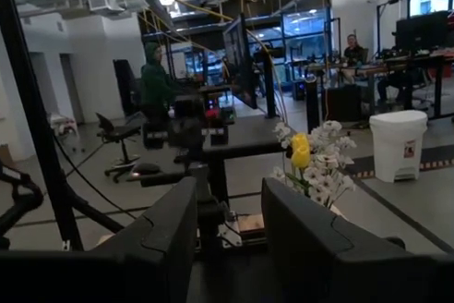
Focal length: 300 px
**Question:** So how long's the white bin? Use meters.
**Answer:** 0.63 m.

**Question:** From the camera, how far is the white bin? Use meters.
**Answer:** 2.64 m.

